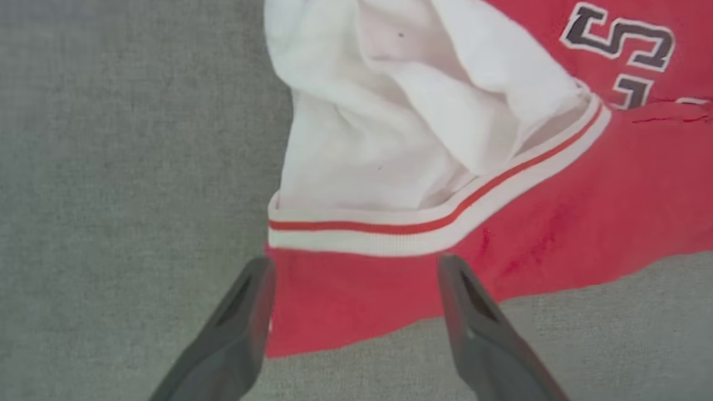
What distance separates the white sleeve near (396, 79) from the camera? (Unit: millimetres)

I'd say 138mm.

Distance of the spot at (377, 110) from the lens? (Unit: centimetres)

Estimated at 14.3cm.

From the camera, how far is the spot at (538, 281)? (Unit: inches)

Roughly 7.1in.

